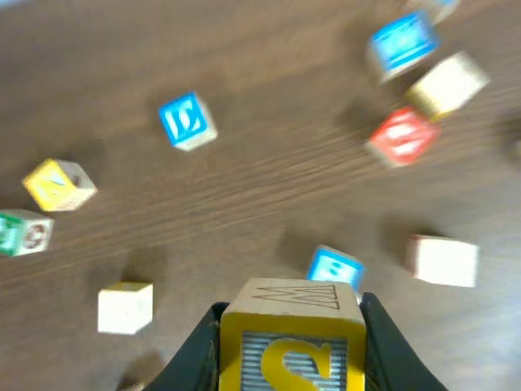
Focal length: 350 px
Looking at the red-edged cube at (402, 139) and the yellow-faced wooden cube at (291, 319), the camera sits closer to the yellow-faced wooden cube.
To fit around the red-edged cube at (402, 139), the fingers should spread 4.0 cm.
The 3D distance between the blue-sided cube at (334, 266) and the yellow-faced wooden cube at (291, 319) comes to 18.4 cm.
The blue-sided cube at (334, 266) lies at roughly 25.7 cm from the camera.
